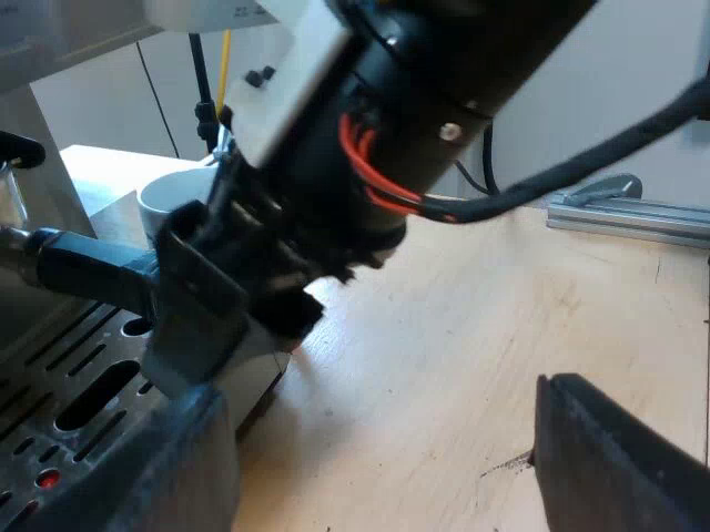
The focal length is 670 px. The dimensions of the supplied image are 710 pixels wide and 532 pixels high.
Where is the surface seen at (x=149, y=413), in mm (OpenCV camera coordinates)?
(-109, 67, 343)

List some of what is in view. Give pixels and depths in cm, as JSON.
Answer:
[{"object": "grey metal rail", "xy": [621, 205], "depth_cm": 57.2}, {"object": "round white mug", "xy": [174, 192], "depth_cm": 50.9}, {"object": "pale wooden table", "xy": [499, 333], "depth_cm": 47.8}, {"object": "silver espresso machine", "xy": [28, 166], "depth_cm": 31.3}]

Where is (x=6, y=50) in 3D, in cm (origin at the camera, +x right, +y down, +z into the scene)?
(-12.4, -8.1, 23.5)

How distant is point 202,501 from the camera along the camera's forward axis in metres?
0.103

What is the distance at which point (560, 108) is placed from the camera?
3.680 feet

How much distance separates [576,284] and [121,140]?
1236mm

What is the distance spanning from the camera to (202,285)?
223 millimetres

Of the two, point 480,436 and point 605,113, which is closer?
point 480,436

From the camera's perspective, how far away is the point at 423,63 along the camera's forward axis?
0.570ft

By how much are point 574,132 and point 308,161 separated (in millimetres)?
1019

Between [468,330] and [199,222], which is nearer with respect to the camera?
[199,222]

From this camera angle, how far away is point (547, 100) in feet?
3.745

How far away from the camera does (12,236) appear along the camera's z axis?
289mm

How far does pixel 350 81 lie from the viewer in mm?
183

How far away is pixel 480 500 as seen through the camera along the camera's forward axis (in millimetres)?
358

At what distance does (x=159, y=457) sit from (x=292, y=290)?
0.468 feet

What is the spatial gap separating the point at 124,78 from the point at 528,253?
1176 millimetres

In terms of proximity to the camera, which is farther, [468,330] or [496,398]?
[468,330]
